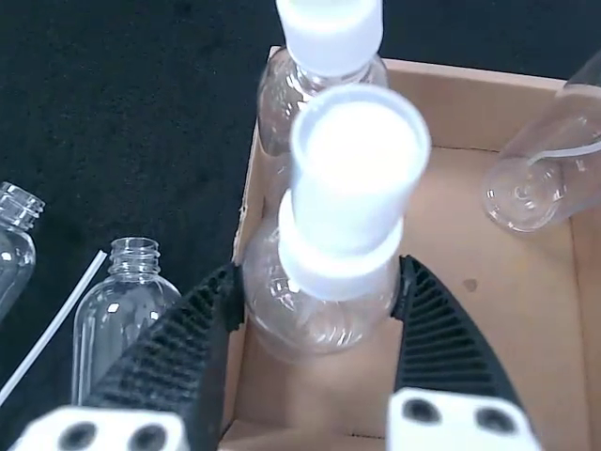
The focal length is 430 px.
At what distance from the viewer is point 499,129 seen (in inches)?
8.96

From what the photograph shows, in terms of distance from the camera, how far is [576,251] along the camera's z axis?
22.0 centimetres

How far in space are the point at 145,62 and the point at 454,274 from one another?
0.703 ft

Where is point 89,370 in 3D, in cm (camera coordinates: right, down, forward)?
(-8.7, 6.3, 18.0)

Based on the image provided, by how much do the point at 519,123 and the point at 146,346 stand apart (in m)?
0.212

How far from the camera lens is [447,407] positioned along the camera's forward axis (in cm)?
7.7

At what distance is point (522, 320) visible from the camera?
211 mm

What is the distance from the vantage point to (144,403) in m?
0.082

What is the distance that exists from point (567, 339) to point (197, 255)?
0.620 ft

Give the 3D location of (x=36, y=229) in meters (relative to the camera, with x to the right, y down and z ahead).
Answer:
(-0.136, 0.004, 0.224)

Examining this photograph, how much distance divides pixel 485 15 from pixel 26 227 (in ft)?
0.955

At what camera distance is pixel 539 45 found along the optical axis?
10.41 inches

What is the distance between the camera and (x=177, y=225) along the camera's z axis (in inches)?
8.80

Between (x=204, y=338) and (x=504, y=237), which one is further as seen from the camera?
(x=504, y=237)

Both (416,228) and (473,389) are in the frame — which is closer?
(473,389)

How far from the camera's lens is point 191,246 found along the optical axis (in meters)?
0.220
